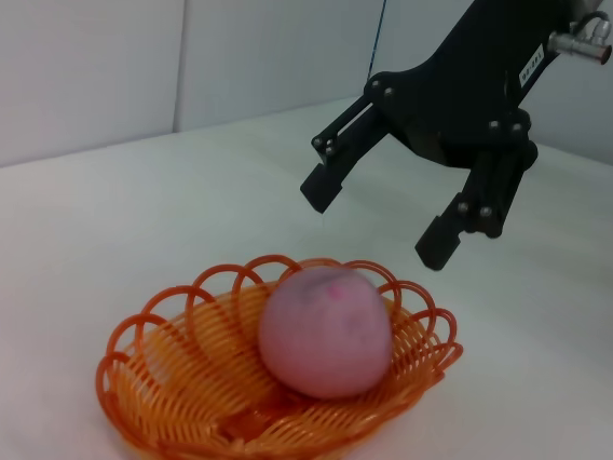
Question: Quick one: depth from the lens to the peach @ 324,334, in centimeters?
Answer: 28.7

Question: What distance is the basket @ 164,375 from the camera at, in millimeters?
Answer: 283

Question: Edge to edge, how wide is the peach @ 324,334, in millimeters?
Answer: 62

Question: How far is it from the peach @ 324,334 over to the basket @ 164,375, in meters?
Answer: 0.071

